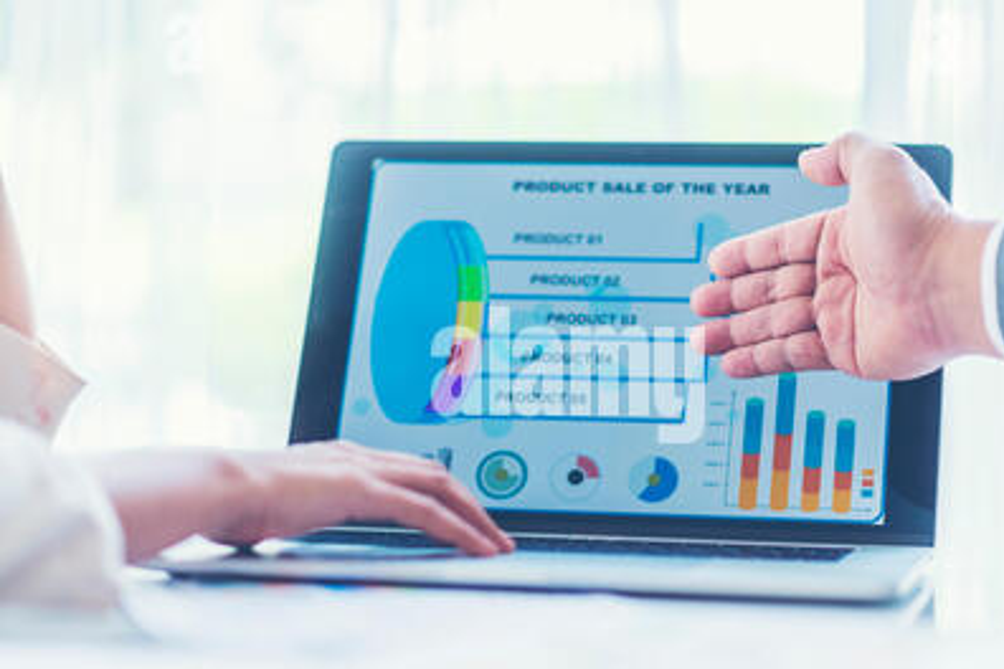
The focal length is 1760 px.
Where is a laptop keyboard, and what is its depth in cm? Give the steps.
Location: (622, 546)
Edges: (313, 535), (850, 551)
Apparent span = sqrt((850 - 313)^2 + (551 - 535)^2) = 537 px
True span: about 27.9 cm
Depth = focal length * true span / apparent span = 1760 * 27.9 / 537 = 91.4 cm
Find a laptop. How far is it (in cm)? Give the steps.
Location: (592, 386)
Edges: (318, 287), (934, 508)
Apparent span = sqrt((934 - 318)^2 + (508 - 287)^2) = 654 px
True span: about 37.8 cm
Depth = focal length * true span / apparent span = 1760 * 37.8 / 654 = 101.7 cm
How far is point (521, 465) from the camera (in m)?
0.996
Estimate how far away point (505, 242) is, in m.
1.050
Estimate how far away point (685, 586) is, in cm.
73.5
